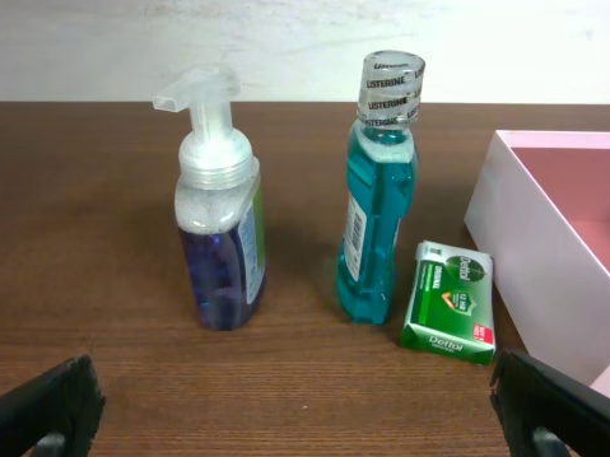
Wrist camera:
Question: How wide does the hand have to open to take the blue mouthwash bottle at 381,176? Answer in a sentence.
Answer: Measured across, the blue mouthwash bottle at 381,176 comes to 3.7 cm.

